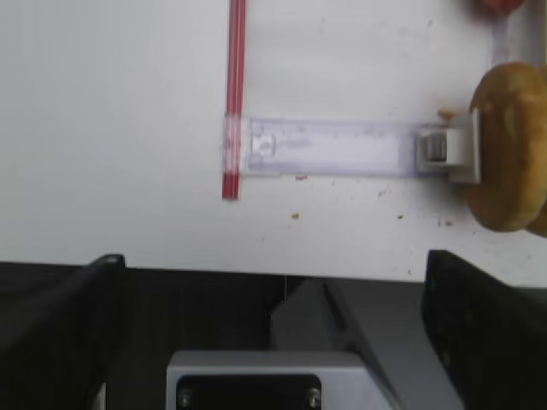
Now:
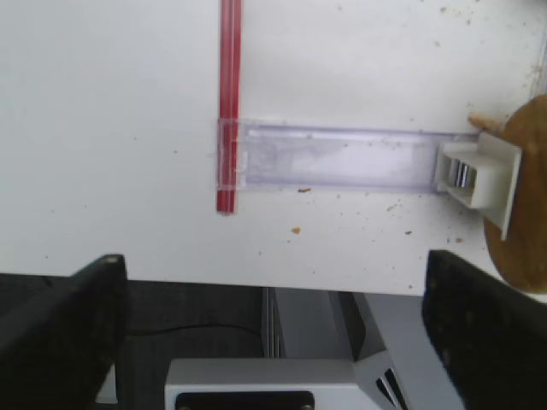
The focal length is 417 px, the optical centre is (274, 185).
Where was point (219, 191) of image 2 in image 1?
[225, 177]
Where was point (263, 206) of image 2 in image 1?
[265, 192]
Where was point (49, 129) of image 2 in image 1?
[82, 125]
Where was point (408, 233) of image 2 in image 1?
[400, 217]
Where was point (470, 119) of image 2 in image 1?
[440, 113]
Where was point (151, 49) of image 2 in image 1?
[173, 58]
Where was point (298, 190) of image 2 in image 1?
[296, 178]
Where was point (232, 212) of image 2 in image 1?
[236, 198]
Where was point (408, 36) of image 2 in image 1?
[380, 44]
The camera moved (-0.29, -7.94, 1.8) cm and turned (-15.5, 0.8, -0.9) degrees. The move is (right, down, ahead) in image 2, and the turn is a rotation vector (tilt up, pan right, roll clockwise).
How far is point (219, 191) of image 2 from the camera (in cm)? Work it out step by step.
In image 1: (225, 177)
Lens distortion: small
Without the rotation = (225, 177) rotated by (15.5, -0.8, 0.9) degrees = (218, 60)
Disparity in y = 60 - 191 = -131 px
Pixels from centre = 60 - 185 = -125 px
Depth = (focal length * move down - pixels from centre * move ahead) / disparity = (417 * (-7.94) - (-125) * 1.8) / (-131) = (-3310.98 - (-225)) / (-131) = -3085.98 / (-131) = 23.6 cm
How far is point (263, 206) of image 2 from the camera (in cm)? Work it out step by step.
In image 1: (265, 192)
Lens distortion: small
Without the rotation = (265, 192) rotated by (15.5, -0.8, 0.9) degrees = (260, 77)
Disparity in y = 77 - 206 = -129 px
Pixels from centre = 77 - 185 = -108 px
Depth = (focal length * move down - pixels from centre * move ahead) / disparity = (417 * (-7.94) - (-108) * 1.8) / (-129) = (-3310.98 - (-194.4)) / (-129) = -3116.58 / (-129) = 24.2 cm
